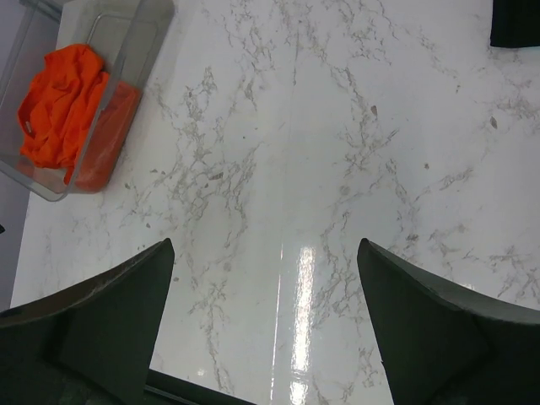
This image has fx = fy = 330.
For alignment with the cloth seen at (x=516, y=17), the direction of travel is right.
